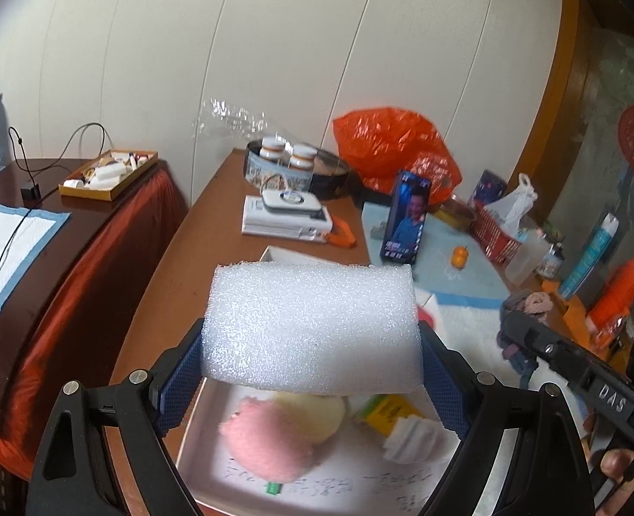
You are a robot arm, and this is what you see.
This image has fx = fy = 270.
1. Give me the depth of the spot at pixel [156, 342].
about 9.1 inches
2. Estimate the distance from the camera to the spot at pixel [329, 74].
about 24.6 inches
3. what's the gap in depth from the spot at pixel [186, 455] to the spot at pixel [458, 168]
about 17.2 inches
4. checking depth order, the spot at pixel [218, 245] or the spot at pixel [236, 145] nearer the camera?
the spot at pixel [218, 245]
